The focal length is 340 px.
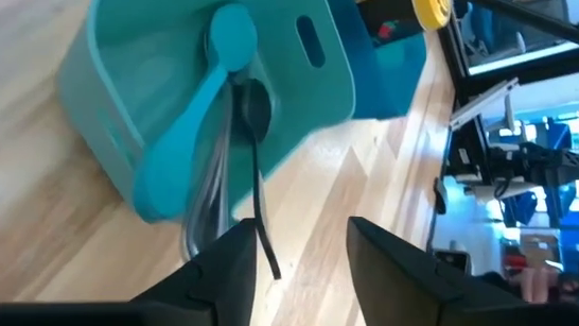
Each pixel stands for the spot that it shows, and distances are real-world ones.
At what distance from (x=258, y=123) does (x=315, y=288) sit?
14.1 centimetres

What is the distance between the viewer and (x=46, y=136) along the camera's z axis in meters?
0.138

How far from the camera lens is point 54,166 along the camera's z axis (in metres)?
0.139

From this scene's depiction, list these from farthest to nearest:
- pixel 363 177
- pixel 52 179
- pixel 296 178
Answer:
pixel 363 177
pixel 296 178
pixel 52 179

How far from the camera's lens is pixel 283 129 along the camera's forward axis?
235mm

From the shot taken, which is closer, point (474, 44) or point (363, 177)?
point (363, 177)

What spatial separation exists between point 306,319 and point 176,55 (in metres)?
0.207

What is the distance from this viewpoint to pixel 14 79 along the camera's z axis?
0.432 feet

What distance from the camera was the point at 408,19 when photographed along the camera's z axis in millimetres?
229

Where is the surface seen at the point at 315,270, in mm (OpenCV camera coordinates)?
(21, 87, 276)

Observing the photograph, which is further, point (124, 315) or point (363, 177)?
point (363, 177)

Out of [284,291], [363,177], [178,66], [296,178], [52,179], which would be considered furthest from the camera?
[363,177]

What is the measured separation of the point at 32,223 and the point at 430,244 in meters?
0.488

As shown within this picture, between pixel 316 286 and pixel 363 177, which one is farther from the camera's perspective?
pixel 363 177

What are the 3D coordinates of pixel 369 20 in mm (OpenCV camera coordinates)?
(55, -99, 243)

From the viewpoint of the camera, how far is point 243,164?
212 millimetres

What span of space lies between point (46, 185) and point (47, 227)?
0.017 meters

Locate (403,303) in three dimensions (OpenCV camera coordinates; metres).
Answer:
(0.024, 0.029, 0.071)

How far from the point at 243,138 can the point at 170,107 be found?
5.0 centimetres

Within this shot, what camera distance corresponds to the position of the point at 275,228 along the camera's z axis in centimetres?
24.3

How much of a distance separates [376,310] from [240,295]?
0.034m

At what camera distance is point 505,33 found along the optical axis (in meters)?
3.444

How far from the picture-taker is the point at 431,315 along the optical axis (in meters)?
0.062
